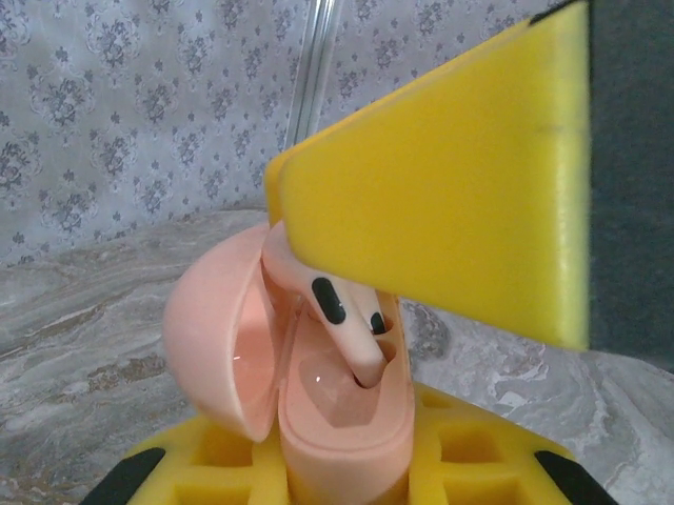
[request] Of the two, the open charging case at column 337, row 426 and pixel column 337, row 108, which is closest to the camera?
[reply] the open charging case at column 337, row 426
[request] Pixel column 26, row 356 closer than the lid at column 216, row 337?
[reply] no
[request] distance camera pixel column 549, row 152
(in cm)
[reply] 3.9 cm
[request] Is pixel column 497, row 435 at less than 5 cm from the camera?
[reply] no
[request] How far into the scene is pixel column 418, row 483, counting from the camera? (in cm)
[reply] 5.5 cm
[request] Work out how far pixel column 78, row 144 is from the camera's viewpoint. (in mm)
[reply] 468 mm
